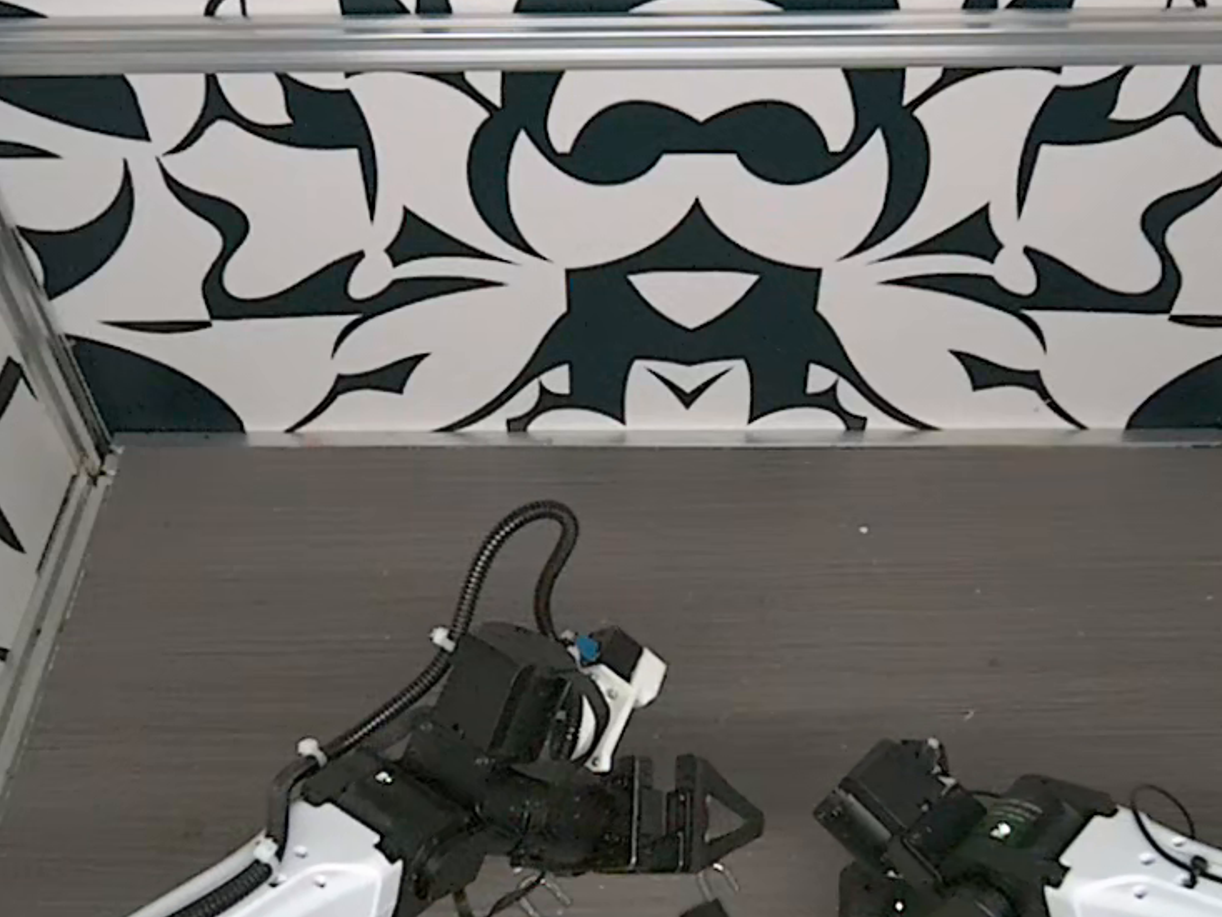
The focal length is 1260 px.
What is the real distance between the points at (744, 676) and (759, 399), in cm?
32.3
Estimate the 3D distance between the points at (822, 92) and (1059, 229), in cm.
26.5
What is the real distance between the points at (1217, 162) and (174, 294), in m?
0.923
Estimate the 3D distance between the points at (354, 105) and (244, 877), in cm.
69.9
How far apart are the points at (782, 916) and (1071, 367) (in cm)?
63.2
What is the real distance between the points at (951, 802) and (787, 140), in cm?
60.2
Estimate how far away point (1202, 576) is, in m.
1.174
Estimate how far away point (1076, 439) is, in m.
1.293
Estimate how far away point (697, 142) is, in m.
1.046
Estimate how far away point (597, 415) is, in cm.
126.9
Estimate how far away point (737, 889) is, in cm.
94.5
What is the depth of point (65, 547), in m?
1.225
